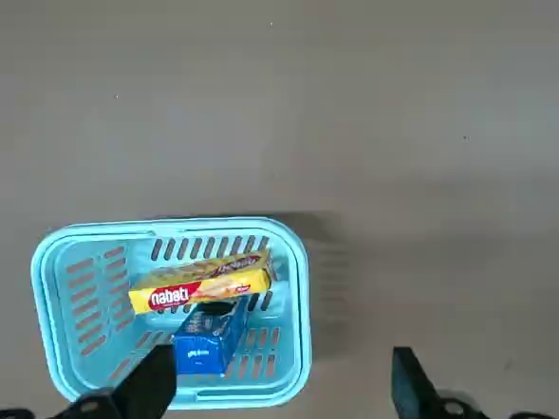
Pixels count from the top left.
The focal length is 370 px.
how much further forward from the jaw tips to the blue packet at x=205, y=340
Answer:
10.7 inches.
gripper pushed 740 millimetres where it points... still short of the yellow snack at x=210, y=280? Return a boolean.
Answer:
False
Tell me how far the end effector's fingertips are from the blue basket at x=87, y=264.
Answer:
17.5 inches.
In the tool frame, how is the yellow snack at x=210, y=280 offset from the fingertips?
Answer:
Left by 5.1 inches, down by 2.4 inches, forward by 13.8 inches.
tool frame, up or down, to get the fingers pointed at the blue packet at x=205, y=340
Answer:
Down.
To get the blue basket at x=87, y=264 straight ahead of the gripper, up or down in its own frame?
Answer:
Down.
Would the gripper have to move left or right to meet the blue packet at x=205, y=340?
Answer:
Left.
